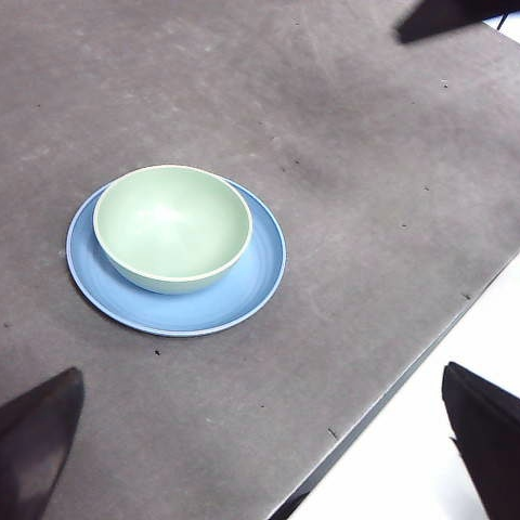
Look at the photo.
[request] If the green bowl at (171, 224) were pushed directly toward the centre of the photo, which way would it move in the image, right or left?
[reply] right
[request] Which way should the camera pan to bring the green bowl at (171, 224) to the middle of the frame: left or right?
[reply] left
